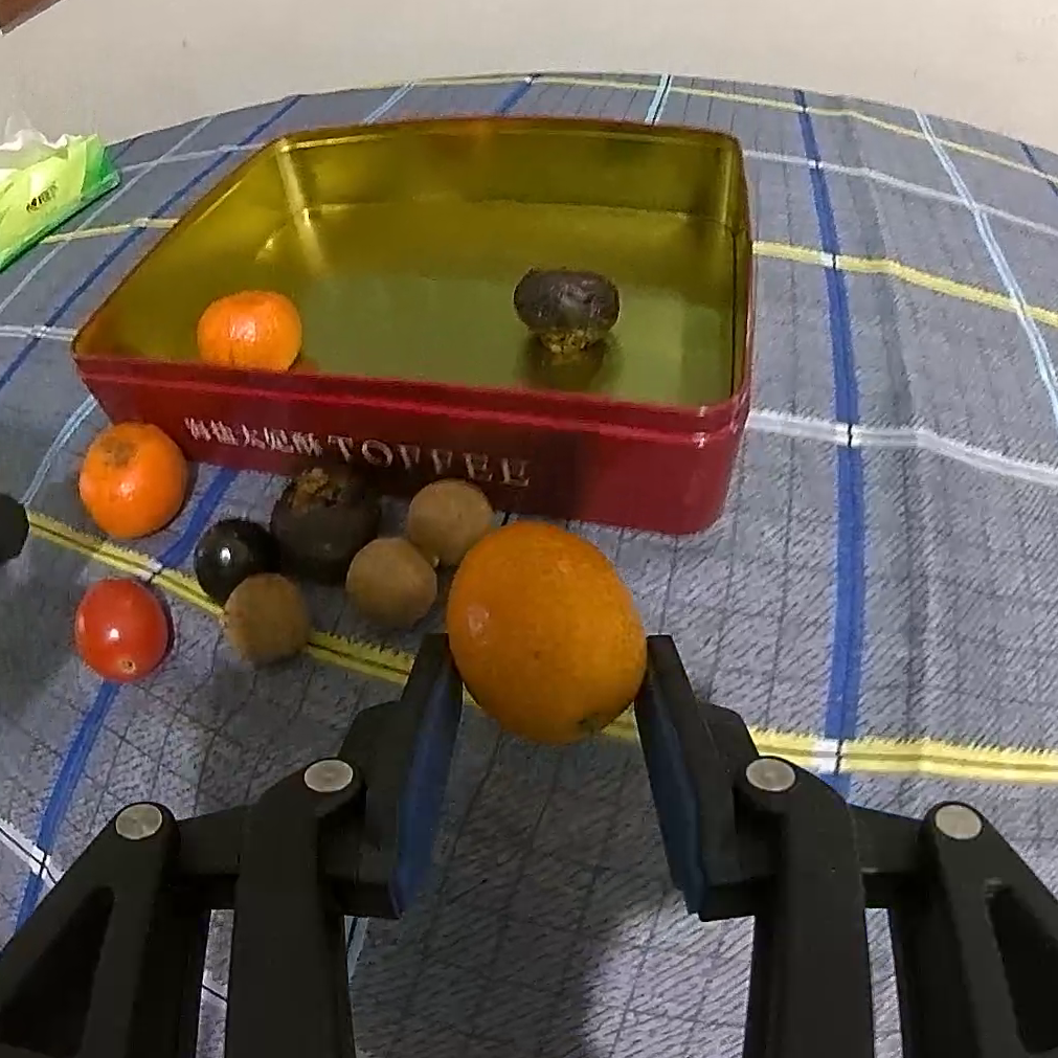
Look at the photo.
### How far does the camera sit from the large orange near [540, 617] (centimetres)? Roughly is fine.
That's 10 cm.

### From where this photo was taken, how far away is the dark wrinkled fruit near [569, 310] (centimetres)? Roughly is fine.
Roughly 21 cm from the viewpoint.

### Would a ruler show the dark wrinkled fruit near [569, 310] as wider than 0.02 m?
yes

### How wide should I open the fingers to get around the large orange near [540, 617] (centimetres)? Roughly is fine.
Something like 3 cm.

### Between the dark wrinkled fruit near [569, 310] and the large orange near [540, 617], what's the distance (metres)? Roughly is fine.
I'd say 0.14 m.

